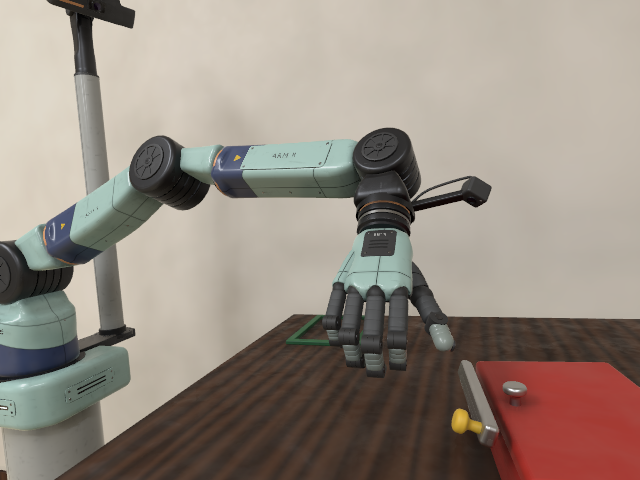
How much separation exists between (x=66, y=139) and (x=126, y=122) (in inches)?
10.33

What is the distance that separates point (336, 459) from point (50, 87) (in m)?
1.568

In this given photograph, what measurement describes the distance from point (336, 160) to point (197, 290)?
92.6cm

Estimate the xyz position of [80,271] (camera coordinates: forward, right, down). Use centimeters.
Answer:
(144.4, -84.4, 11.1)

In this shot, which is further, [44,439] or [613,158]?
[613,158]

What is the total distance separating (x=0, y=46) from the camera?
147.2 cm

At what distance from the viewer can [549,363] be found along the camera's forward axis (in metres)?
0.454

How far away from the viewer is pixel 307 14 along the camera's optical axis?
1.115 m

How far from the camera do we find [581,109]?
0.937m

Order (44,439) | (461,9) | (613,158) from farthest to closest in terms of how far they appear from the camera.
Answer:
(461,9) > (613,158) > (44,439)

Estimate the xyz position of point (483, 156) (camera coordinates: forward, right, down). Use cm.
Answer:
(100.9, 40.3, -20.6)

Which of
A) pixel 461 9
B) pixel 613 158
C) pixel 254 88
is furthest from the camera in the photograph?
pixel 254 88

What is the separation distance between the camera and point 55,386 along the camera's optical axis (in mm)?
736

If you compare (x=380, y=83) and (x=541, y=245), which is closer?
(x=541, y=245)

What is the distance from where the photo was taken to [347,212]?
3.698 ft

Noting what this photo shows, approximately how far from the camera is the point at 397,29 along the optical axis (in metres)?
1.046

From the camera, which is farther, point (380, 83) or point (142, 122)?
point (142, 122)

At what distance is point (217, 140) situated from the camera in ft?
4.045

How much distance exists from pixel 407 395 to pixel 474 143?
69.7 cm

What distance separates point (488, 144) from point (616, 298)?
18.19 inches

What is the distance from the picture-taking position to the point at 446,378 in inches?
23.32

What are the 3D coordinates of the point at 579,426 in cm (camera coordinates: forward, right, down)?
(32.6, 20.7, 14.8)

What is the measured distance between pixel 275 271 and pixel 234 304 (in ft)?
0.581
